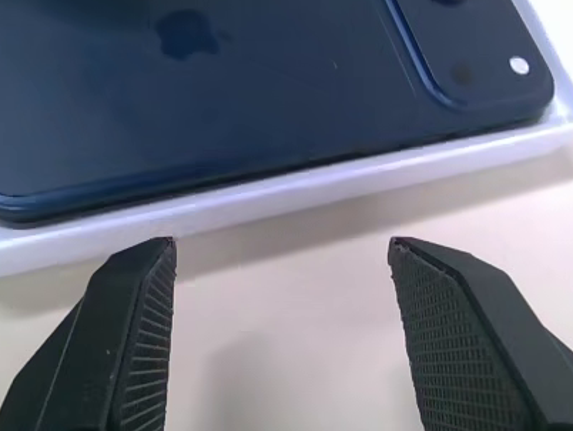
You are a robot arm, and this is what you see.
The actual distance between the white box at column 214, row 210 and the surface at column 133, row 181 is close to 2.0 cm.
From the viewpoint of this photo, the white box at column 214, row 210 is 13.2 cm away.
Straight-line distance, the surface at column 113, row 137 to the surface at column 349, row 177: 5.9 cm.
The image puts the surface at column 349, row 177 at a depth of 14.4 cm.
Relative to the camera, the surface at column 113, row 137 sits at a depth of 12.7 cm.
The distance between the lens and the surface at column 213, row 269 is 13.4 cm.
